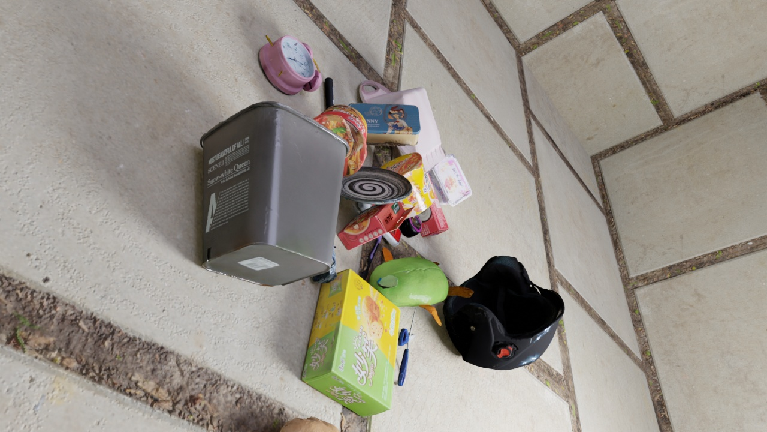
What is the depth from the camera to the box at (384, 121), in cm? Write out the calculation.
Opposite edges: (349, 105), (418, 108)
Actual span across the line of sight ≈ 16.2 cm
Span in pixels = √((418 − 349)² + (108 − 105)²) = 69 px
Focal length ≈ 550 px
Depth = focal length × actual span ÷ span in pixels = 550 × 16.2 ÷ 69 = 129.1 cm
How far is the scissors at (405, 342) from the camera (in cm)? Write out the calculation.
Opposite edges: (414, 308), (402, 386)
Actual span across the line of sight ≈ 15.8 cm
Span in pixels = √((414 − 402)² + (386 − 308)²) = 79 px
Depth = focal length × actual span ÷ span in pixels = 550 × 15.8 ÷ 79 = 110.0 cm
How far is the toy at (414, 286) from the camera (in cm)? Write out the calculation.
Opposite edges: (382, 252), (473, 293)
Actual span across the line of sight ≈ 21.1 cm
Span in pixels = √((473 − 382)² + (293 − 252)²) = 100 px
Depth = focal length × actual span ÷ span in pixels = 550 × 21.1 ÷ 100 = 116.0 cm
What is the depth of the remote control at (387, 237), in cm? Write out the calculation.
Opposite edges: (356, 203), (399, 242)
Actual span across the line of sight ≈ 13.0 cm
Span in pixels = √((399 − 356)² + (242 − 203)²) = 58 px
Depth = focal length × actual span ÷ span in pixels = 550 × 13.0 ÷ 58 = 123.3 cm
